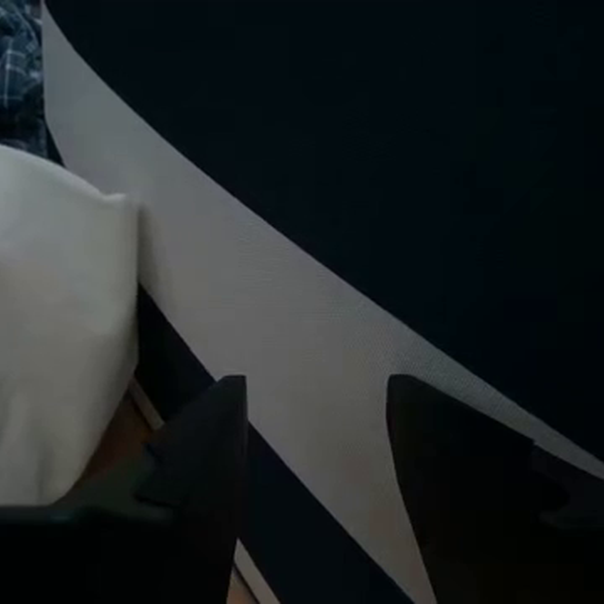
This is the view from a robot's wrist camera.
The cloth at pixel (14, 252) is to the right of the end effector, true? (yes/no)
No

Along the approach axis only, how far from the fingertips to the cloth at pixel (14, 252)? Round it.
Around 7 cm

